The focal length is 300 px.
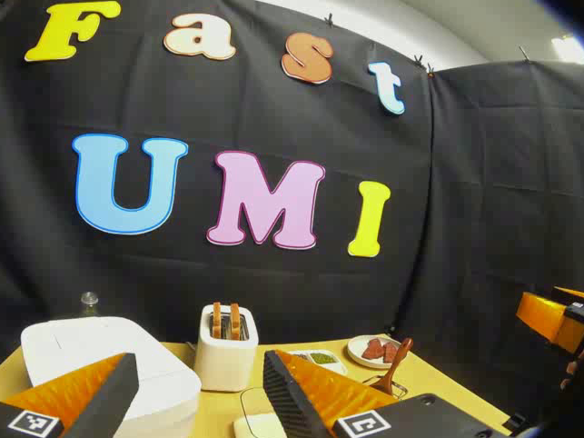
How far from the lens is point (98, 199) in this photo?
64.9 cm

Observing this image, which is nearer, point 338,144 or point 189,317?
point 189,317

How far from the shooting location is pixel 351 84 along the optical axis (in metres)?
0.95

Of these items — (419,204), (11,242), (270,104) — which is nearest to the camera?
(11,242)

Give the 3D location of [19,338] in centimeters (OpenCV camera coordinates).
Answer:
(-80.2, 44.2, 52.5)

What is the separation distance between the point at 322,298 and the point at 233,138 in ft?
1.99

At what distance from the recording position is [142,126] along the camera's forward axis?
0.69 metres

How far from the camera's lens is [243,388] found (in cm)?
54.9

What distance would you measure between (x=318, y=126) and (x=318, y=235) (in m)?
0.39

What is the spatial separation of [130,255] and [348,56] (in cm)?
111.3

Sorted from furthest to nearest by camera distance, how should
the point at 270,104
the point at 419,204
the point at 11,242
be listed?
the point at 419,204 > the point at 270,104 > the point at 11,242

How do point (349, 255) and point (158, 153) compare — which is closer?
point (158, 153)

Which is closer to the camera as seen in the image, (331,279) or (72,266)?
(72,266)

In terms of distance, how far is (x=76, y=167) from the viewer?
625 millimetres

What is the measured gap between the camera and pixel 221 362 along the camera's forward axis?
0.52 metres

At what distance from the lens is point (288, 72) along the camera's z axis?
86.4 centimetres

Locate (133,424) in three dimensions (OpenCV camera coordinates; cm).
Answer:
(-15.8, 28.1, 22.2)

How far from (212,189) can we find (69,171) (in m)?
0.42

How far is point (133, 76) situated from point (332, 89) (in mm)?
657

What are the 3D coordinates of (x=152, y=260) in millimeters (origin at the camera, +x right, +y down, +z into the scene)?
(-375, 130, 714)

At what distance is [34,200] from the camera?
21.80 inches

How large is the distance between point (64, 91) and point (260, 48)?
65.5 centimetres

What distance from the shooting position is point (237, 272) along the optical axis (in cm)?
79.8
